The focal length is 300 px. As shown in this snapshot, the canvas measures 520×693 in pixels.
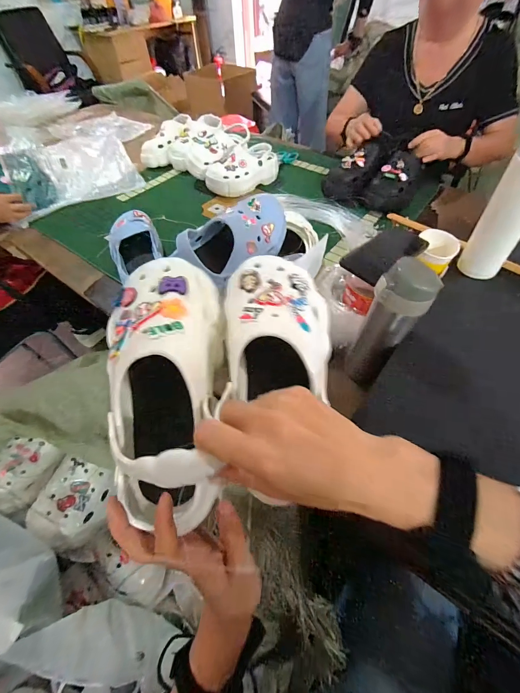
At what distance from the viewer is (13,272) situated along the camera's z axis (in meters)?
0.846

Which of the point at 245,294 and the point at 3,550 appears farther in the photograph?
the point at 3,550

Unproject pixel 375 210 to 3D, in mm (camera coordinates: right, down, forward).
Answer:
(329, -388, 865)

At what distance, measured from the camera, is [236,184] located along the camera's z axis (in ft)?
2.942

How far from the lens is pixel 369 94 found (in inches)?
40.15

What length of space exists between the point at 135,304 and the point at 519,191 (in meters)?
0.526

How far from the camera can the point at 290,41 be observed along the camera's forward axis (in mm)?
1592

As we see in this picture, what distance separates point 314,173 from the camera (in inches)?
41.65

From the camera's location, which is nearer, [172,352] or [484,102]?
[172,352]

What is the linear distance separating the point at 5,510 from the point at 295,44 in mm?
2236

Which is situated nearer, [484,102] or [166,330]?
[166,330]

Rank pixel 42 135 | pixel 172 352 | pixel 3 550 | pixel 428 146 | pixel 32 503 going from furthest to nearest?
1. pixel 42 135
2. pixel 428 146
3. pixel 32 503
4. pixel 3 550
5. pixel 172 352

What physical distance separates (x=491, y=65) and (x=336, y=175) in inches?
19.74

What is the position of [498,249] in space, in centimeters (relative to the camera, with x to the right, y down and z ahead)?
(38.4, -15.7, 49.0)

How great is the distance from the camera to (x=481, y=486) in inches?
7.28

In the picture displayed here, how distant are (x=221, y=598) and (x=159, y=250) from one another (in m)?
0.626

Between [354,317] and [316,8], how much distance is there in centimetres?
192.8

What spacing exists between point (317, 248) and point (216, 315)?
0.877 feet

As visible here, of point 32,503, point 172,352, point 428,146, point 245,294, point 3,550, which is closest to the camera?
point 172,352

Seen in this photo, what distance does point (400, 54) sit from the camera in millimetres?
923

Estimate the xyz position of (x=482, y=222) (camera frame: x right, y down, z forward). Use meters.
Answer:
(0.349, -0.195, 0.476)

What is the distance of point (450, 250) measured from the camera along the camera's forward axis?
0.533 m

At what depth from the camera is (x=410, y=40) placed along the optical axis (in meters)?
0.888
